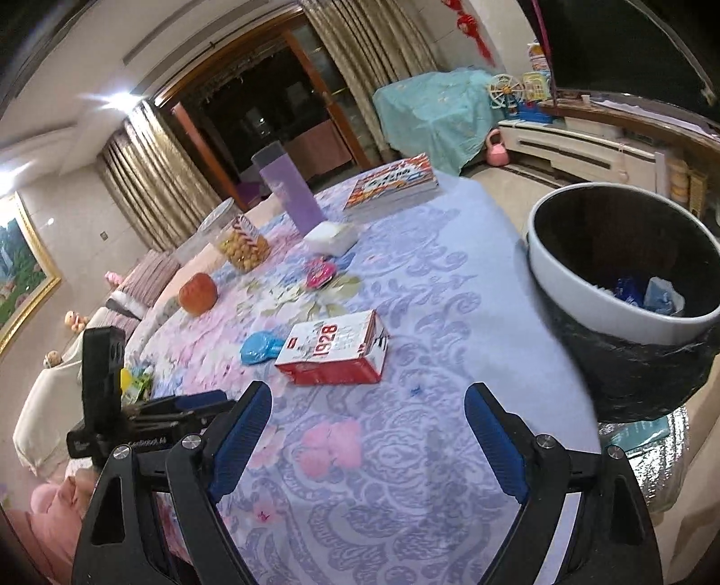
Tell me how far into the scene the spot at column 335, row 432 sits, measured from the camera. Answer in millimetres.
about 184 mm
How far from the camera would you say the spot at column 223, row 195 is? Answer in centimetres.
about 250.3 cm
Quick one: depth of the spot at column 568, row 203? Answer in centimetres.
about 20.9 cm
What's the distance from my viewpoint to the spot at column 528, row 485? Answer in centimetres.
about 5.4 cm
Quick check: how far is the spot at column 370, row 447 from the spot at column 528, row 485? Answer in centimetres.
about 12.5 cm
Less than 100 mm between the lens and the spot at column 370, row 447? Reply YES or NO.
NO
